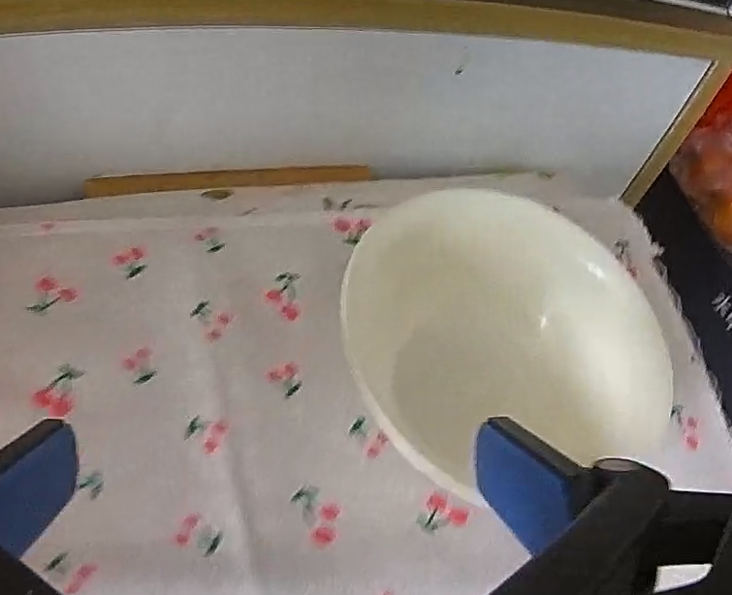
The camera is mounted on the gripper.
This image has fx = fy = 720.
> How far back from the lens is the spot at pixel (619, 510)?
Approximately 0.088 metres.
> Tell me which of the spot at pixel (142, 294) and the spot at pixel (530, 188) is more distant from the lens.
The spot at pixel (530, 188) is farther.
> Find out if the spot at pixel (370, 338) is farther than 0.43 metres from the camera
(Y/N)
N
